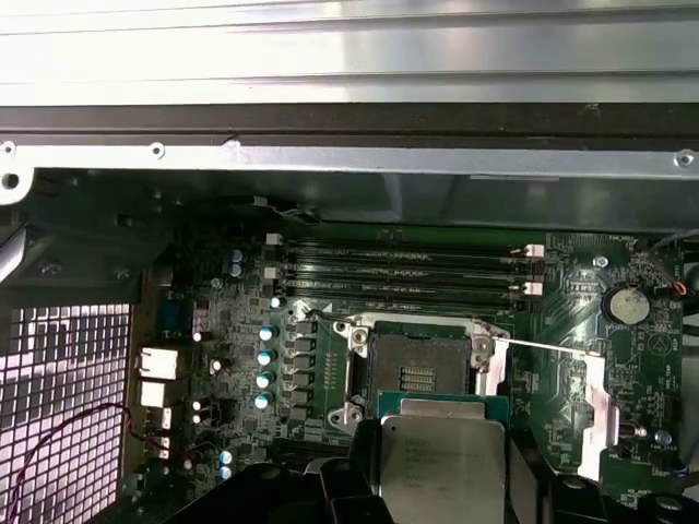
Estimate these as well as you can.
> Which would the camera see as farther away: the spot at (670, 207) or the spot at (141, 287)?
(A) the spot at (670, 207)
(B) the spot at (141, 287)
B
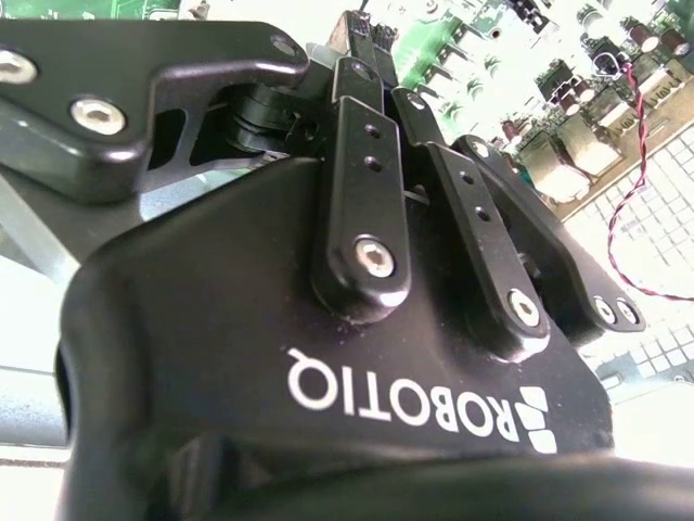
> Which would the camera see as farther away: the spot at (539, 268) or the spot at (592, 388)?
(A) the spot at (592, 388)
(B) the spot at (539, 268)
B
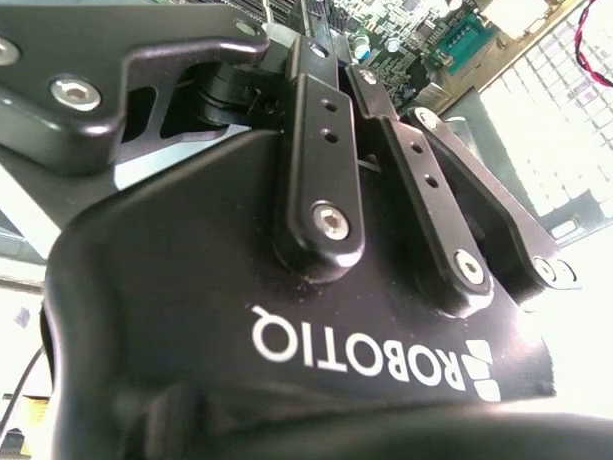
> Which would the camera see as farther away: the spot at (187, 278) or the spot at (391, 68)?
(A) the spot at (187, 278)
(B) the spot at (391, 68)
B
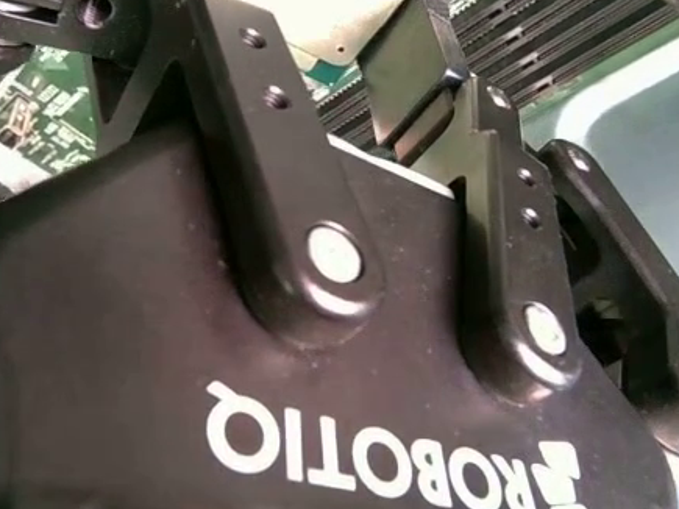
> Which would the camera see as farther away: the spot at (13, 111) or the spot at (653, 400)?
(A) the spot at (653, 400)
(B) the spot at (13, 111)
B
